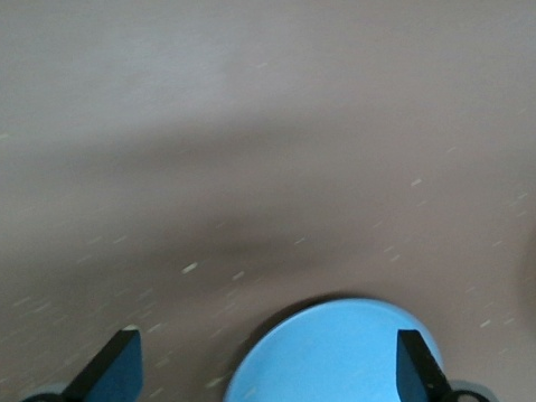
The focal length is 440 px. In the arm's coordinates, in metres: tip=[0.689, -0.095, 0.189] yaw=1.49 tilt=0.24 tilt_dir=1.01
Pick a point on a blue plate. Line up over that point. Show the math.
Blue plate: pixel (318, 377)
Going straight down, the gripper lands at: (234, 206)
Error right in the picture ≈ 0.066 m
Error up in the picture ≈ -0.163 m
Picture right, in the arm's axes = (cos(yaw), sin(yaw)) = (cos(1.49), sin(1.49)) = (0.081, 0.997)
Picture up, in the arm's axes = (-sin(yaw), cos(yaw)) = (-0.997, 0.081)
Move = error right × picture right + error up × picture up = 0.066 × (0.081, 0.997) + (-0.163) × (-0.997, 0.081) = (0.168, 0.053) m
New position = tip + move = (0.689, -0.095) + (0.168, 0.053) = (0.857, -0.042) m
Length of the move = √(0.168² + 0.053²) = 0.176 m
Lined up to begin with (within 0.02 m)? 0.176 ≥ 0.02, so no
